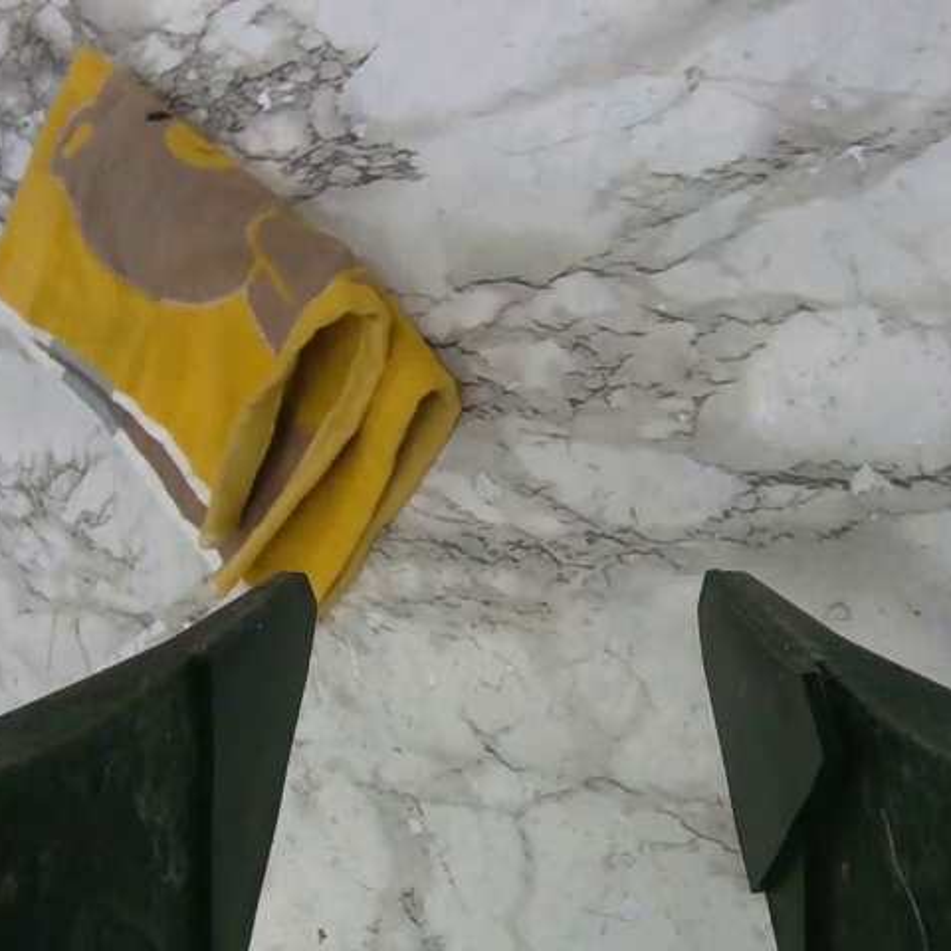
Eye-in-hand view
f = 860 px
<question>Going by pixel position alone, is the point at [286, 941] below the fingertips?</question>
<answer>Yes.</answer>
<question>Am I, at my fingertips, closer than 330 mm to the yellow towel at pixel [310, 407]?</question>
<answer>Yes.</answer>
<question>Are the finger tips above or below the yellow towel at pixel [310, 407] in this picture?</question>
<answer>Below.</answer>
